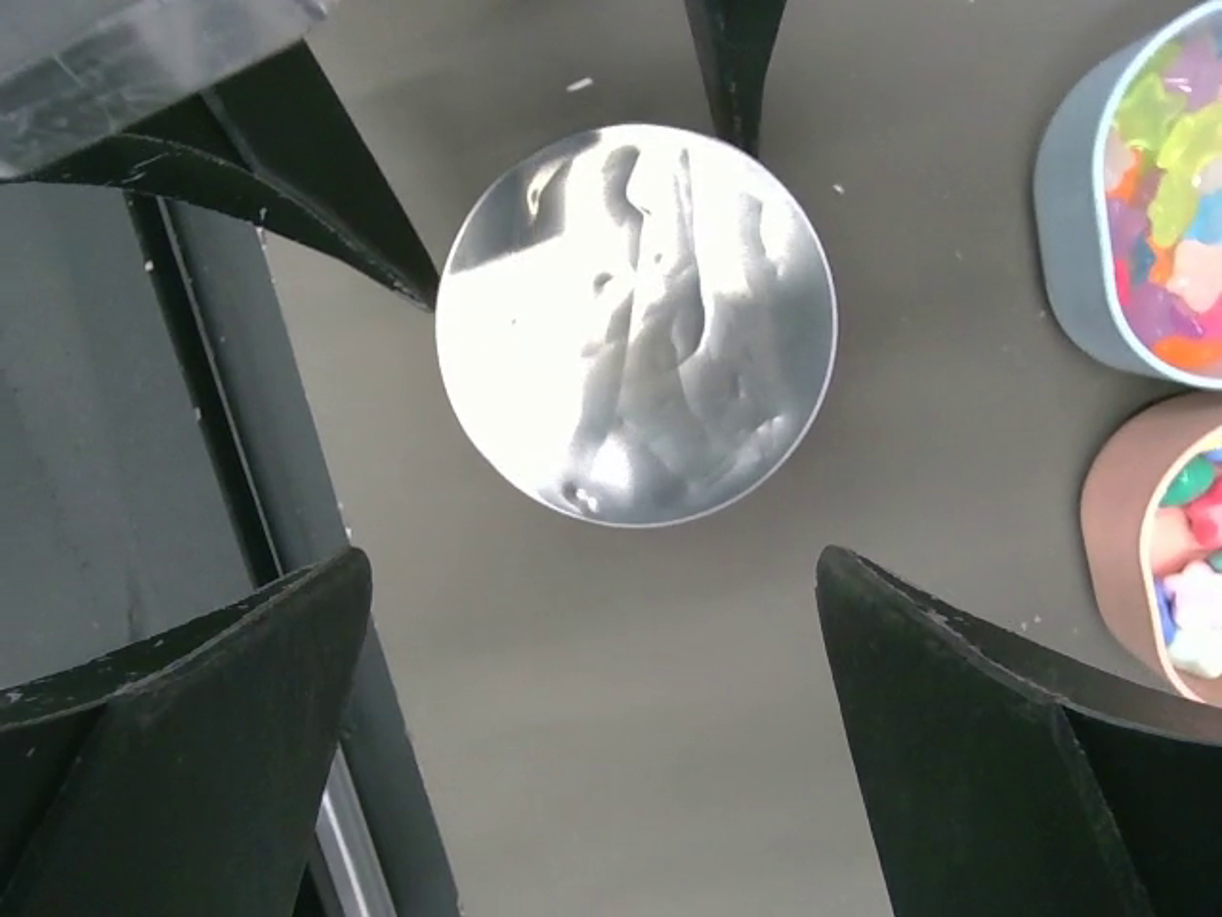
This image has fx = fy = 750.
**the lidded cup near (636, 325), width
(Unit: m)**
0.084 m.

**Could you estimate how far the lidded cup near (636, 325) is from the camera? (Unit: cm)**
15.5 cm.

